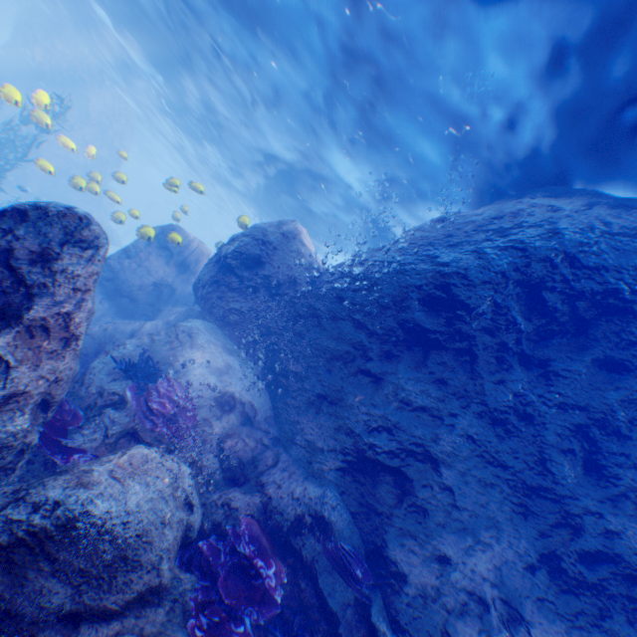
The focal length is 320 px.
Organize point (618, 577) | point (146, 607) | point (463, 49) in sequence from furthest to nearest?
1. point (463, 49)
2. point (618, 577)
3. point (146, 607)

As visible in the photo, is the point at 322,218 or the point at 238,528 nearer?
the point at 238,528

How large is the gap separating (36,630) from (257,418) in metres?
4.39

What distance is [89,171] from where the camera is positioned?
98.8 ft

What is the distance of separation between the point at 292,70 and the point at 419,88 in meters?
5.14

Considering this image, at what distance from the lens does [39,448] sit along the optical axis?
14.6ft

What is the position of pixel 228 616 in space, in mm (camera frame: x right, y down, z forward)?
(-1096, 3629, 3877)

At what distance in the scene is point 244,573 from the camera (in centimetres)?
417

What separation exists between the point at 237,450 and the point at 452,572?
4.14m

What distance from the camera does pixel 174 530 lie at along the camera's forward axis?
12.9 ft

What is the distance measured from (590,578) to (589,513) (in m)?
0.91

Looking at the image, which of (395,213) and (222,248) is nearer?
(222,248)

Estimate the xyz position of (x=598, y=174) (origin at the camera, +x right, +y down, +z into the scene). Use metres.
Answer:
(5.94, -3.05, 6.75)

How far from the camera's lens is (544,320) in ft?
20.5

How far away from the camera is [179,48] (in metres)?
15.1

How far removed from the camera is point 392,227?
14.2 m

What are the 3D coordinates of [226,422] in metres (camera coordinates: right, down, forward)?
(-1.88, 2.13, 6.52)

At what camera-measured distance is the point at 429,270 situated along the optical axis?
675 centimetres

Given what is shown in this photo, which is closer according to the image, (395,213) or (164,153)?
(395,213)

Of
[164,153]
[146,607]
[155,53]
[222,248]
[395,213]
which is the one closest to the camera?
[146,607]

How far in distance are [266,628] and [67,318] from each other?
5.17m

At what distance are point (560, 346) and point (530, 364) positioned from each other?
62 cm

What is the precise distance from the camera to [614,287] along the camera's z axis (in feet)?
19.0
